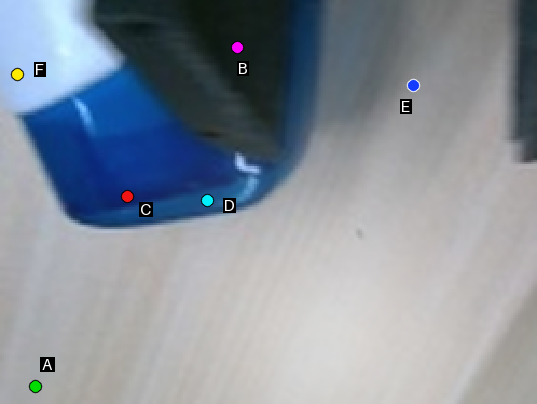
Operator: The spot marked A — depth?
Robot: 213 millimeters
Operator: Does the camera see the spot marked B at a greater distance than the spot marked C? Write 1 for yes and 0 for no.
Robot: 0
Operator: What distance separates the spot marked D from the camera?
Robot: 116 millimeters
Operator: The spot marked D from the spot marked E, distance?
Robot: 50 millimeters
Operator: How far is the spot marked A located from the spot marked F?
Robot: 108 millimeters
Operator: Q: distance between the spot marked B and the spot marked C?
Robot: 44 millimeters
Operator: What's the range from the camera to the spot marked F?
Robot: 125 millimeters
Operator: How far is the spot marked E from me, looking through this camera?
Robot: 147 millimeters
